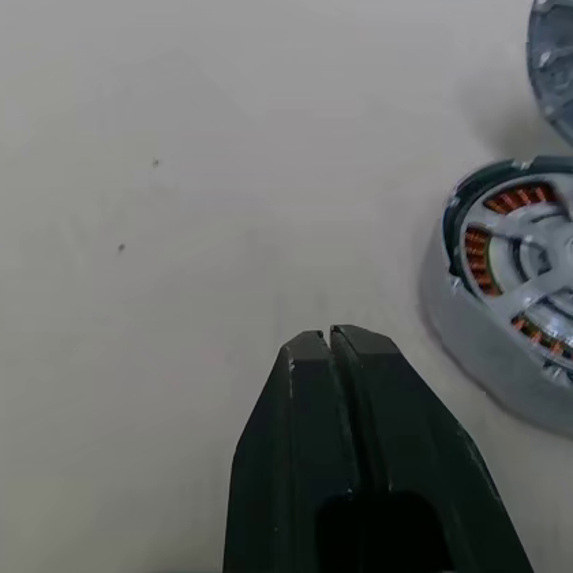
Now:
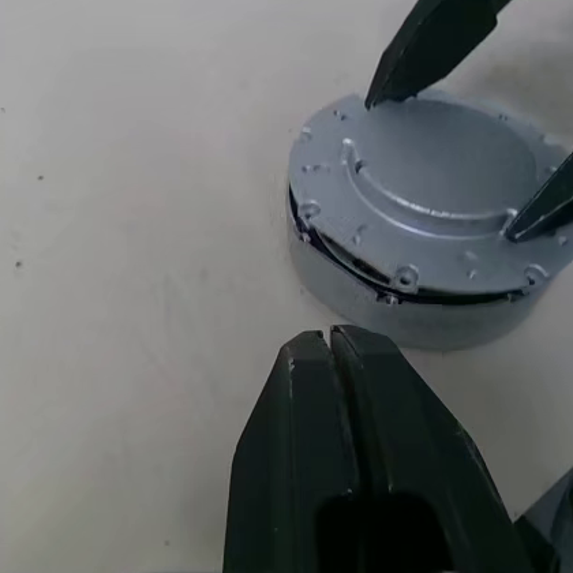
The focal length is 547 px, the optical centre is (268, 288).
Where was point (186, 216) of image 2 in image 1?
[228, 306]
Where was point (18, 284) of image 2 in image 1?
[17, 353]
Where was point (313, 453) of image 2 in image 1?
on the gripper
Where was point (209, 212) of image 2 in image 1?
[256, 306]
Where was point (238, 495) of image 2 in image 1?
on the gripper
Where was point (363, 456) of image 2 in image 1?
on the gripper
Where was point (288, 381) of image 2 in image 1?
on the gripper
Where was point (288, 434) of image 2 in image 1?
on the gripper
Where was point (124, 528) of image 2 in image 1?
out of view
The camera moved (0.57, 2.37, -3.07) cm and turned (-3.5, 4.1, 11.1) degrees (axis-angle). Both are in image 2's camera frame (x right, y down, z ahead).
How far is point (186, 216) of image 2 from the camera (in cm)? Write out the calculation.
Same point in image 1: (228, 306)
Lens distortion: small
With the camera's turn undone = (228, 306) rotated by (3.5, -4.1, -11.1) degrees = (190, 284)
Parallax in y = 284 - 216 = 68 px
Pixels from centre = 284 - 288 = -4 px
Depth = (focal length * move down - pixels from centre * move ahead) / parallax = (547 * 2.37 - (-4) * (-3.07)) / 68 = (1296.39 - 12.28) / 68 = 1284.11 / 68 = 18.9 cm
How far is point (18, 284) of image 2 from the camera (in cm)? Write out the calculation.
Same point in image 1: (17, 353)
Lens distortion: small
With the camera's turn undone = (17, 353) rotated by (3.5, -4.1, -11.1) degrees = (-15, 373)
Parallax in y = 373 - 284 = 89 px
Pixels from centre = 373 - 288 = 85 px
Depth = (focal length * move down - pixels from centre * move ahead) / parallax = (547 * 2.37 - 85 * (-3.07)) / 89 = (1296.39 - (-260.95)) / 89 = 1557.34 / 89 = 17.5 cm
